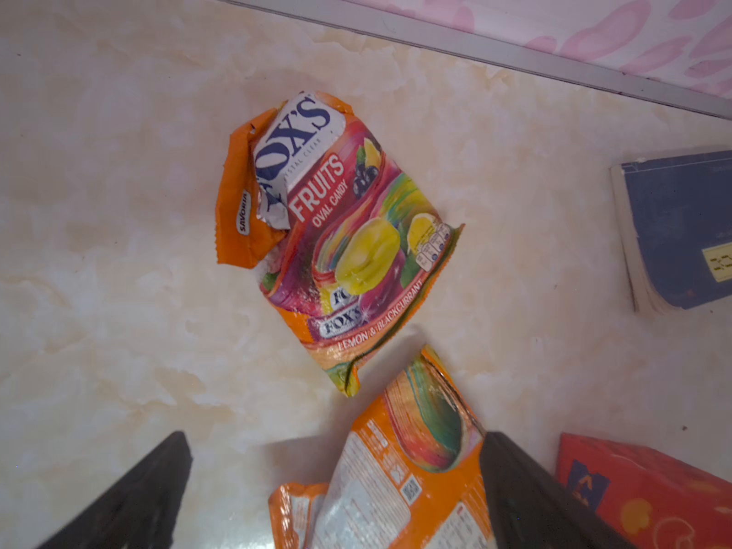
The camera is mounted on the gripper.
**If they were matching objects, which would take up fewer pixels in this wrist-camera shot, the blue book at (696,232) or the orange packet at (400,470)?
[A] the orange packet [B] the blue book**
[B] the blue book

**Were the paper bag at (667,499) exchanged with an item placed at the very middle of the picture, in which direction, left or right, would the item be carried?
[A] left [B] right**
[B] right

**Which one, the orange packet at (400,470) or the blue book at (696,232), is not the leftmost of the two?
[A] the orange packet [B] the blue book**
[B] the blue book

**Would light from a torch held at the orange packet at (400,470) have to travel left or right across the picture to reach the blue book at (696,232)?
[A] right [B] left**
[A] right

**Sweeping upward from the bottom border of the picture, would the orange packet at (400,470) be reached after the blue book at (696,232)?
[A] no [B] yes**
[A] no

**In a re-render with exponential distance fog, which would show stronger contrast, the orange packet at (400,470) or the blue book at (696,232)?
[A] the blue book [B] the orange packet**
[B] the orange packet

